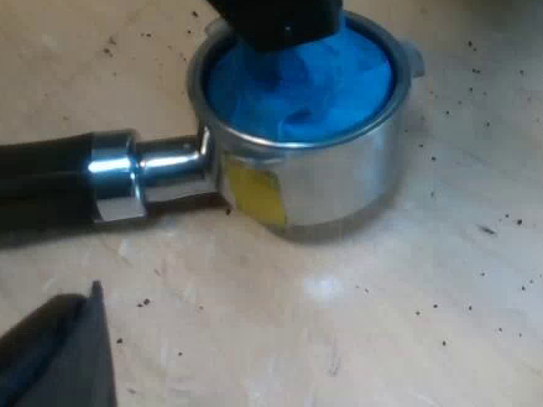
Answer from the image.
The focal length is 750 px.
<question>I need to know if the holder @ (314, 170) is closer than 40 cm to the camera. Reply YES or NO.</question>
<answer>YES</answer>
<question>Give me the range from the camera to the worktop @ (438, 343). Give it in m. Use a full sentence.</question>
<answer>Measured from the camera, the worktop @ (438, 343) is 0.201 m away.</answer>
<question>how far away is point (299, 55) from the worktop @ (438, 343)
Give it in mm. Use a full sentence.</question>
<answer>The 3D distance between the worktop @ (438, 343) and point (299, 55) comes to 86 mm.</answer>
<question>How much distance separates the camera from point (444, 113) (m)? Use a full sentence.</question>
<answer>Looking through the camera, point (444, 113) is about 0.242 m away.</answer>
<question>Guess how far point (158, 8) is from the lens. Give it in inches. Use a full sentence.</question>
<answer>Point (158, 8) is at a depth of 11.0 in.</answer>
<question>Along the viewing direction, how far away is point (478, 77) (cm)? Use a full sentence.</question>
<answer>Seen from the camera, point (478, 77) lies at a depth of 24.8 cm.</answer>
